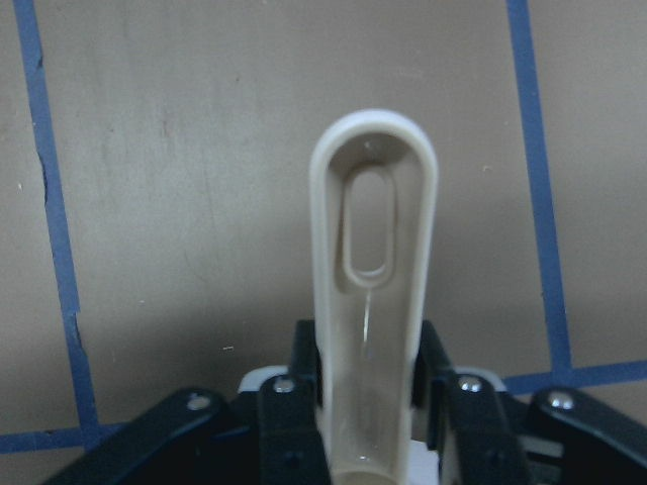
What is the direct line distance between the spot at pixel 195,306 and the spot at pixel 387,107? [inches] About 5 in apart.
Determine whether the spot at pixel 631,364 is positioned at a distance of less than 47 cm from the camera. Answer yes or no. yes
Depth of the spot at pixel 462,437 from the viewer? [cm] That's 9 cm.
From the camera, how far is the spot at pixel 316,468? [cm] It's 7 cm away.
